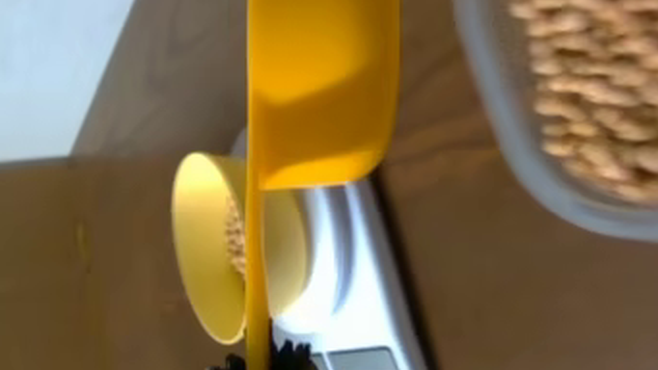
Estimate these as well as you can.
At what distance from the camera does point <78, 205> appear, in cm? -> 109.6 centimeters
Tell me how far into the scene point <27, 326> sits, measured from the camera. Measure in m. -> 1.013 meters
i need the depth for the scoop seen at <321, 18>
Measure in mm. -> 116 millimeters
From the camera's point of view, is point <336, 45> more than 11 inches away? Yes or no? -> no
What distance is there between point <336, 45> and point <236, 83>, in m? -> 0.402 meters
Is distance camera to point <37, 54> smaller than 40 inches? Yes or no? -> yes
